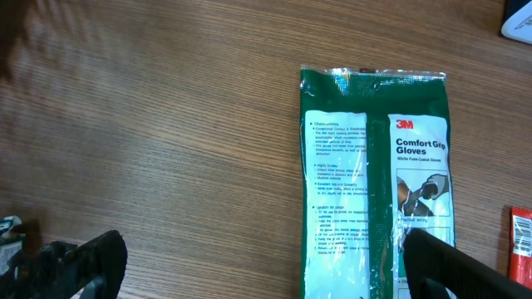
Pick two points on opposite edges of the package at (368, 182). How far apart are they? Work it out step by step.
True span ≈ 12.7 cm
Edge pixels: (304, 182), (451, 182)
Apparent span = 451 − 304 = 147 px
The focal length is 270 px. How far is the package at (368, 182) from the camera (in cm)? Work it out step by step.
Distance = focal length × true span / apparent span = 270 × 12.7 / 147 = 23.3 cm
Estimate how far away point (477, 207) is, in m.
0.240
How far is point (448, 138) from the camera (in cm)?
23.8
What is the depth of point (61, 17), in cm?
24.1
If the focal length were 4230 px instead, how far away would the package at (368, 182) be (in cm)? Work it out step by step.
Distance = focal length × true span / apparent span = 4230 × 12.7 / 147 = 365.4 cm
